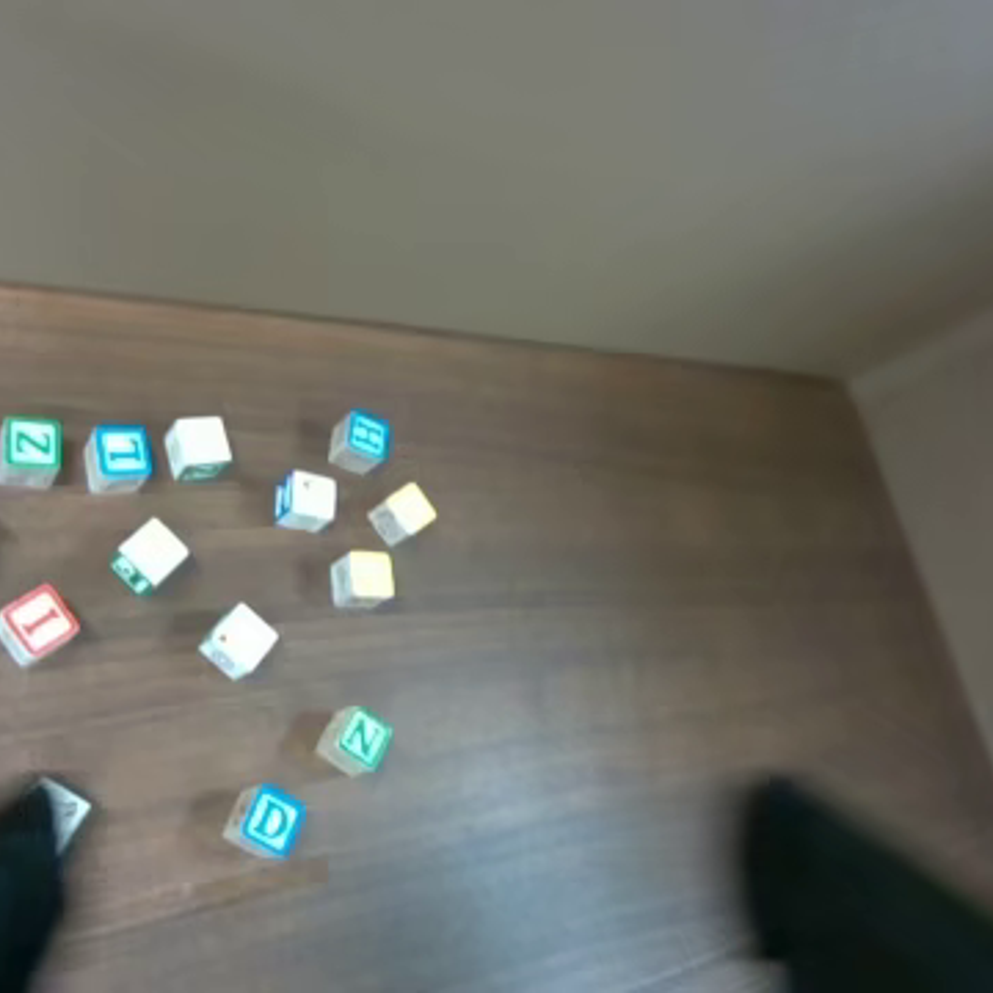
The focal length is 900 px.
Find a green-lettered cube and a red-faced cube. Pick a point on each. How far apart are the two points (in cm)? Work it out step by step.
Green-lettered cube: at (26, 431), depth ≈ 50.5 cm
Red-faced cube: at (34, 624), depth ≈ 47.0 cm
Gap in the image plane ≈ 10.6 cm
Depth gap = 50.5 − 47.0 = 3.5 cm
Total distance = √(gap in the image plane² + depth gap²) = √(10.6² + 3.5²) = 11.2 cm
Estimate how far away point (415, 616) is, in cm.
62.7
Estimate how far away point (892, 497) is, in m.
0.991
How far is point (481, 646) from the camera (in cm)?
64.4
